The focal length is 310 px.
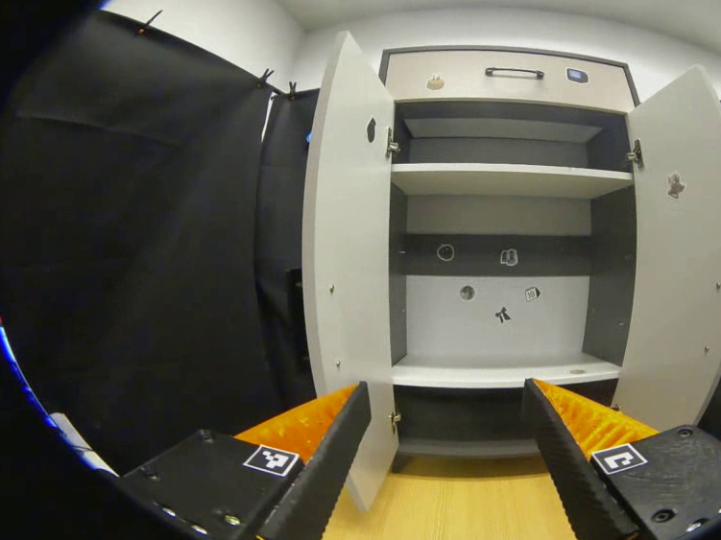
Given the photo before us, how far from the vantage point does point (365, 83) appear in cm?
34.7

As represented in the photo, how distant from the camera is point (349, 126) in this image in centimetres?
32.9

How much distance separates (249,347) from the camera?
0.975 m

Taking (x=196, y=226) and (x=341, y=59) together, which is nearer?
(x=341, y=59)

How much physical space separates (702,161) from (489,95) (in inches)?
14.10

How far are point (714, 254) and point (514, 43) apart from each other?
1422 mm

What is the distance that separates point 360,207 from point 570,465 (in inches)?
14.52

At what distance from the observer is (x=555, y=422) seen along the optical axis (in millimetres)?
91

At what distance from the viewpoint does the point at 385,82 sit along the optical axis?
45.8 centimetres

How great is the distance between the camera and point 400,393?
1.999 ft

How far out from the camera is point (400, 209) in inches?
26.11

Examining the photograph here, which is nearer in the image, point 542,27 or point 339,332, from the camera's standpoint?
point 339,332

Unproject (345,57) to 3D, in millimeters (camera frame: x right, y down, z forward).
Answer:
(-41, -274, 278)

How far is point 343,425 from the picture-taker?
4.69 inches

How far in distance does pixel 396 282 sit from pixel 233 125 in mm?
792

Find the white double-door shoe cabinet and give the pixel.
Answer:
(504, 192)

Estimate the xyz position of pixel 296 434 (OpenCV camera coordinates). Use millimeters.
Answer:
(-32, 75, 109)

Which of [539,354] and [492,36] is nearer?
[539,354]
